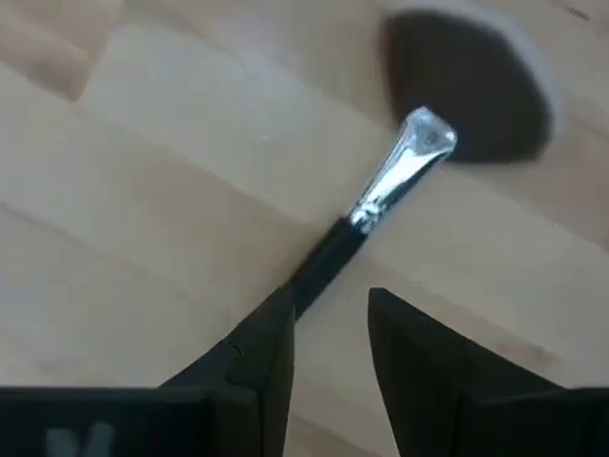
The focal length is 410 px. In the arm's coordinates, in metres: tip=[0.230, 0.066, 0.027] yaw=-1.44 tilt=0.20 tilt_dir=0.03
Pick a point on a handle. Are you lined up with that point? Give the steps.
Handle: at (316, 259)
Spot straight below the gripper: (318, 262)
Offset right in the picture ≈ 0.000 m
Offset up in the picture ≈ 0.001 m
Picture right, in the arm's axes = (cos(yaw), sin(yaw)) = (cos(-1.44), sin(-1.44)) = (0.130, -0.991)
Picture up, in the arm's axes = (-sin(yaw), cos(yaw)) = (0.991, 0.130)
Move = offset right · picture right + offset up · picture up = 0.000 · (0.130, -0.991) + 0.001 · (0.991, 0.130) = (0.001, 0.000) m
Goal = tip + move = (0.230, 0.066) + (0.001, 0.000) = (0.231, 0.066) m
Length of the move = √(0.001² + 0.000²) = 0.001 m
Lined up (within 0.02 m)? 0.001 < 0.02, so yes
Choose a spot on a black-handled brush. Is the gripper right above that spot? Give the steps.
Black-handled brush: at (400, 172)
Spot straight below the gripper: (318, 262)
Offset right in the picture ≈ 0.030 m
Offset up in the picture ≈ 0.032 m
Picture right, in the arm's axes = (cos(yaw), sin(yaw)) = (cos(-1.44), sin(-1.44)) = (0.130, -0.991)
Picture up, in the arm's axes = (-sin(yaw), cos(yaw)) = (0.991, 0.130)
Move = offset right · picture right + offset up · picture up = 0.030 · (0.130, -0.991) + 0.032 · (0.991, 0.130) = (0.036, -0.026) m
Goal = tip + move = (0.230, 0.066) + (0.036, -0.026) = (0.266, 0.040) m
Length of the move = √(0.036² + (-0.026)²) = 0.044 m
Lined up (within 0.02 m)? 0.044 ≥ 0.02, so no
